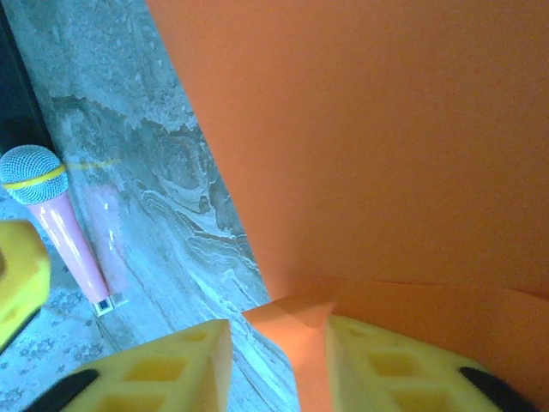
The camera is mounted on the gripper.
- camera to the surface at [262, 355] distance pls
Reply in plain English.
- The surface at [262, 355] sits about 13.7 cm away.
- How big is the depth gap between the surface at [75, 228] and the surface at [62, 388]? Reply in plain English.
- 28.3 cm.
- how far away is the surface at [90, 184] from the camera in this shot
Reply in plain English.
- Looks like 26.8 cm.
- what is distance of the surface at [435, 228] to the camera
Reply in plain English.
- It's roughly 6.1 cm from the lens.
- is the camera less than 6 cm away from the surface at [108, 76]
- No.
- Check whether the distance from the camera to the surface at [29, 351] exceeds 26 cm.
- Yes.
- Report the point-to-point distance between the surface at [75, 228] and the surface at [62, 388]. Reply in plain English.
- About 33.0 cm, straight-line.
